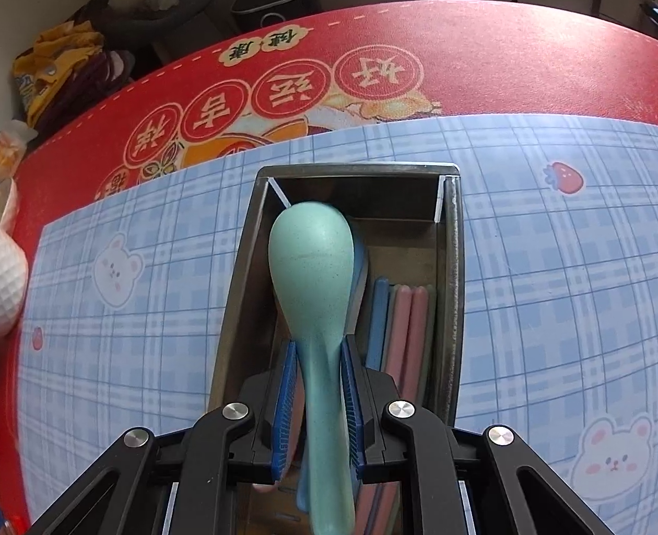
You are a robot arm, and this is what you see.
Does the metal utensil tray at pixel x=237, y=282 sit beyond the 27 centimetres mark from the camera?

No.

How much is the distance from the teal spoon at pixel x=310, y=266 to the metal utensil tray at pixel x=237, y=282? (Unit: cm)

Around 3.6 centimetres.

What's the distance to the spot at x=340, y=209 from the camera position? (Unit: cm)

Around 17.2 centimetres.

